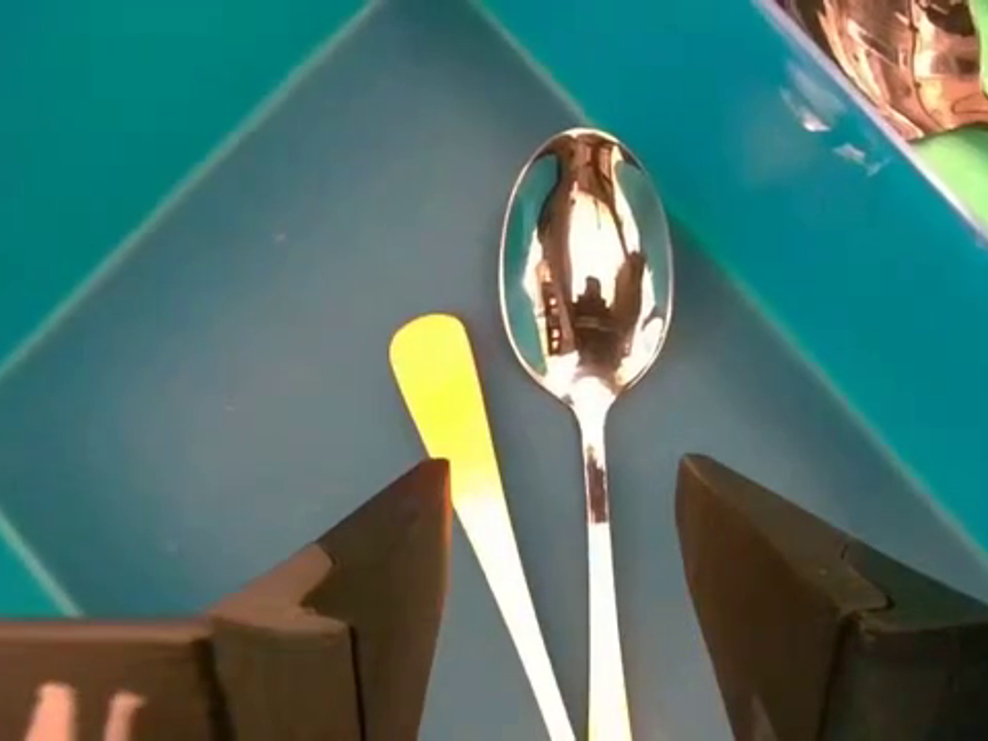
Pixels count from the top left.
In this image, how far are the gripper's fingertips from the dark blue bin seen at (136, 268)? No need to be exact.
116 mm
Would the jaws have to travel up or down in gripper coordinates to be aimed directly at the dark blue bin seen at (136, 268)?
up
